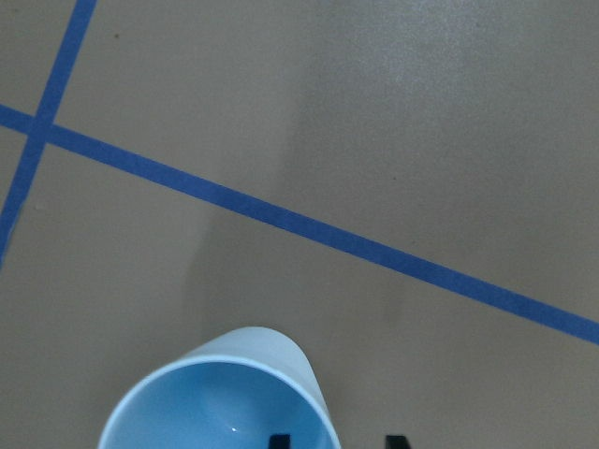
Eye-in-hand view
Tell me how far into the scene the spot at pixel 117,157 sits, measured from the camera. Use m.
0.211 m

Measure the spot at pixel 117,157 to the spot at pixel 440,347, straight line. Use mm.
182 mm

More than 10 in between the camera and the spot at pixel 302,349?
nope

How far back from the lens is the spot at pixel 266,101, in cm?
20.8 cm

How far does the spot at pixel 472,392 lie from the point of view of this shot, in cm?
21.0 cm

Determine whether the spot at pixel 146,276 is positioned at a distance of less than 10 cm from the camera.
nope

